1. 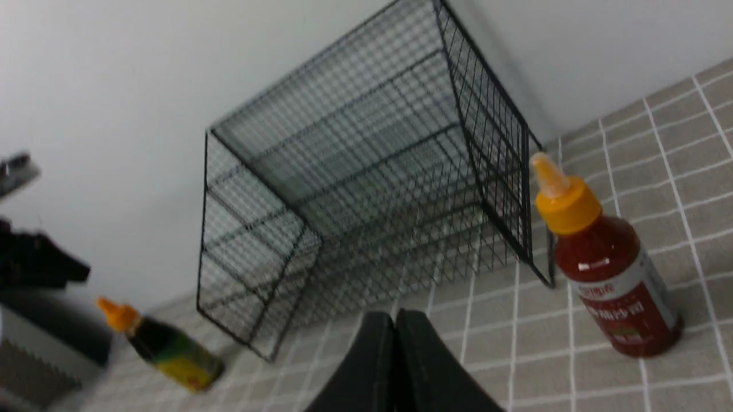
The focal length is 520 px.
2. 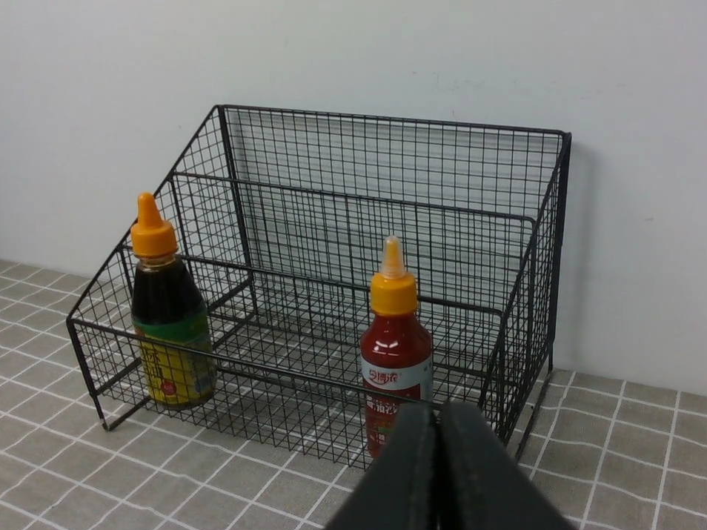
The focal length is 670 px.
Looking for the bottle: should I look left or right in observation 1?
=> right
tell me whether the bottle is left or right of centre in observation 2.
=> left
